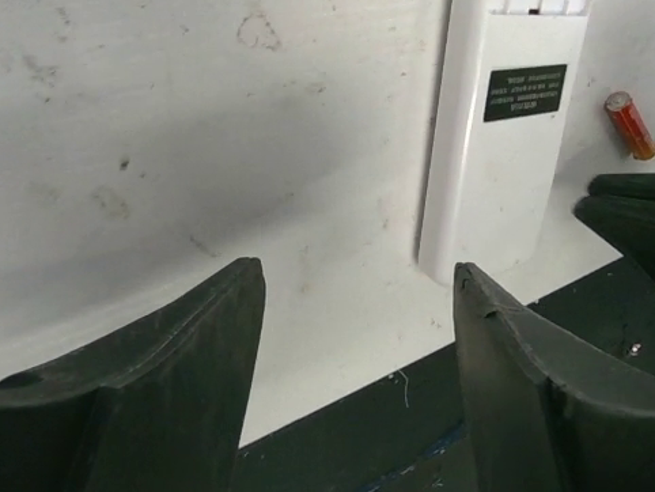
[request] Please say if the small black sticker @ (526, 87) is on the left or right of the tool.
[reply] Should be right.
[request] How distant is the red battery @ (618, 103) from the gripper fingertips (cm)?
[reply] Roughly 16.2 cm.
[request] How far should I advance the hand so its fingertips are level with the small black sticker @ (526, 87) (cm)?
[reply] The small black sticker @ (526, 87) is 7.4 cm ahead.
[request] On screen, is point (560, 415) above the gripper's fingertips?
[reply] No.
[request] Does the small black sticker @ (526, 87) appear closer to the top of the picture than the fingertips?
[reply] Yes.
